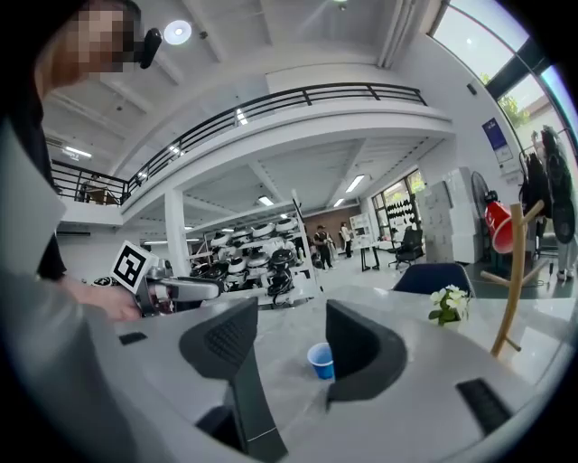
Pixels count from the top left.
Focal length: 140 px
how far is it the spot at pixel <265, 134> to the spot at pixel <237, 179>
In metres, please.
About 1.42 m, straight-line.

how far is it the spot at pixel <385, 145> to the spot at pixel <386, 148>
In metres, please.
About 0.21 m, straight-line.

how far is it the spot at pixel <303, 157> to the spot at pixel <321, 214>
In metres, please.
About 3.16 m, straight-line.

